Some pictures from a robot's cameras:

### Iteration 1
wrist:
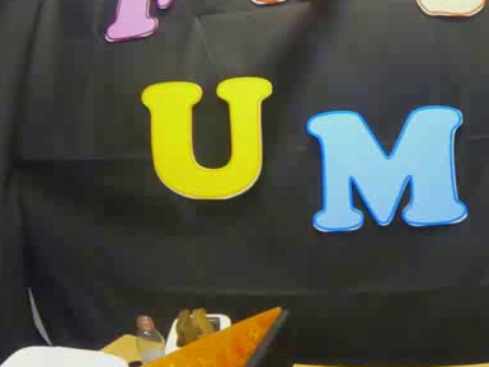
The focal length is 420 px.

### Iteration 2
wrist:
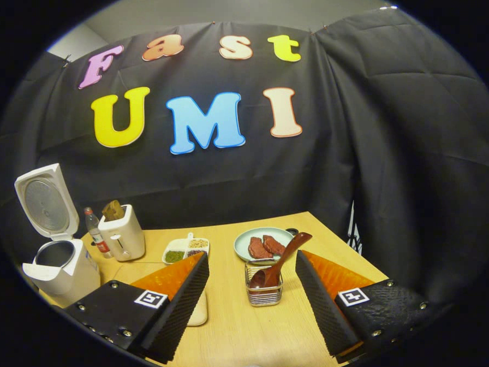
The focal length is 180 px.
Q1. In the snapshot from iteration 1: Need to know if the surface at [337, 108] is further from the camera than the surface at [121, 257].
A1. no

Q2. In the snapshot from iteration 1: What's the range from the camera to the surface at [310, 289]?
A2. about 35.4 inches

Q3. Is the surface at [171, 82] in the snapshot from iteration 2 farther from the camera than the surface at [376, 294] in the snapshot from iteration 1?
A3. no

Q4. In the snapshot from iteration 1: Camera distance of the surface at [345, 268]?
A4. about 34.4 inches

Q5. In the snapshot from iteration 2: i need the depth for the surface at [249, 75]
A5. about 28.1 inches

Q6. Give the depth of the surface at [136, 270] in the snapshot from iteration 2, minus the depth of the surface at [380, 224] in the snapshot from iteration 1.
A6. -17.4 inches

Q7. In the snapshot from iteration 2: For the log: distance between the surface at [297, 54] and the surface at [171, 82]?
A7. about 29.0 inches

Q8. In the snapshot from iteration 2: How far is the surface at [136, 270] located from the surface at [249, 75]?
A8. about 40.1 inches

